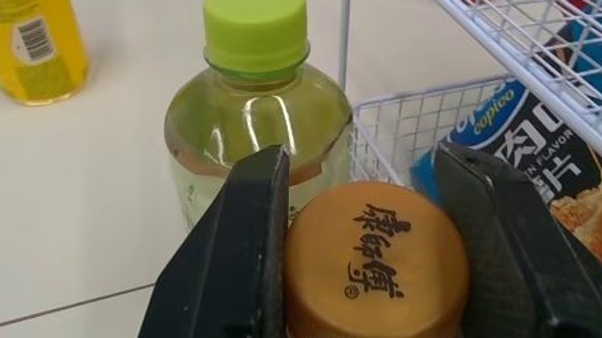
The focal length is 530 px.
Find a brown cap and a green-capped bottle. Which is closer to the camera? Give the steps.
Brown cap: pixel (374, 284), depth: about 7.4 cm
Green-capped bottle: pixel (256, 104), depth: about 15.3 cm
Comparison: 7.4 < 15.3
Answer: brown cap
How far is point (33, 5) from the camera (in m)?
0.321
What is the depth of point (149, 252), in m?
0.266
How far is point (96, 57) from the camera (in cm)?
40.8
